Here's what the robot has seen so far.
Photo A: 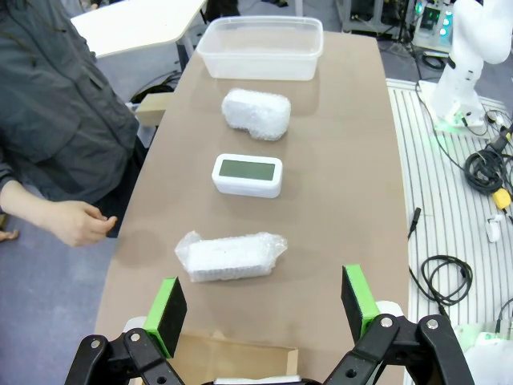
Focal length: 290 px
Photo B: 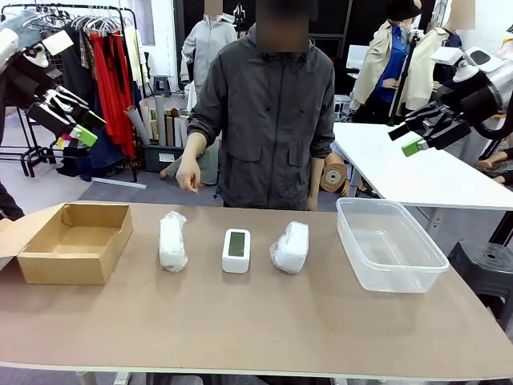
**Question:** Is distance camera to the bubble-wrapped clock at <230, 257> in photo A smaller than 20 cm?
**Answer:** No.

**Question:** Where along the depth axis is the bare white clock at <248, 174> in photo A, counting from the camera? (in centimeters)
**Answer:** 56.9 cm.

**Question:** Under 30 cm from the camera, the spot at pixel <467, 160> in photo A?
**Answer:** No.

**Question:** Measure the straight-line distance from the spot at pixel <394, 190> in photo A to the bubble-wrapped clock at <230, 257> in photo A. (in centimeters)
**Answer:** 36.6 cm.

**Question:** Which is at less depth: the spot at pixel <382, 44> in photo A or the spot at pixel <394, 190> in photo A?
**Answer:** The spot at pixel <394, 190> in photo A.

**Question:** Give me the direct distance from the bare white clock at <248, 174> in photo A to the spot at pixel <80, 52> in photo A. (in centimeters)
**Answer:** 53.5 cm.

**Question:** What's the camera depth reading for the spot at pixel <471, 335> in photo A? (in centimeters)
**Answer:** 51.0 cm.

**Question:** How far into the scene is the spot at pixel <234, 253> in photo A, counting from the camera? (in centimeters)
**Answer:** 46.4 cm.

